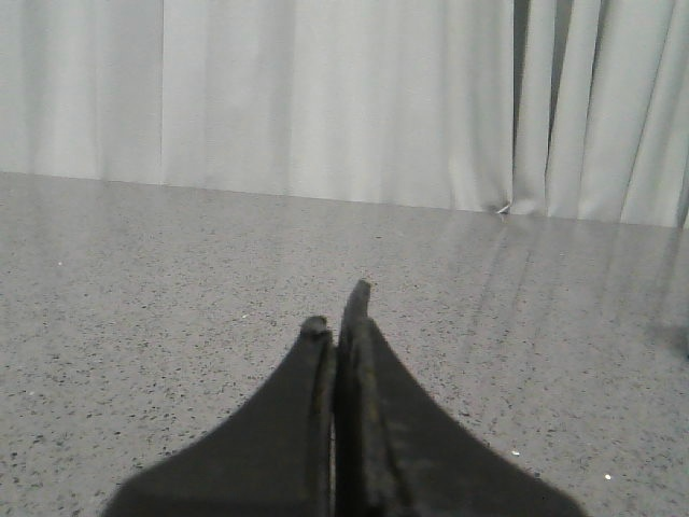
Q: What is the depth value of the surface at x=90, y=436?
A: About 25.3 cm.
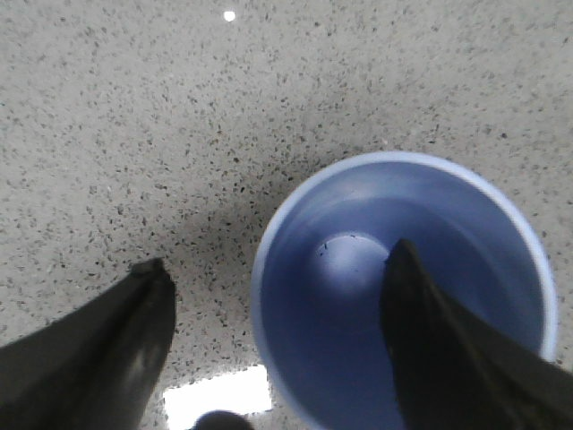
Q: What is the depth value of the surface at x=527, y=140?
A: About 22.8 cm.
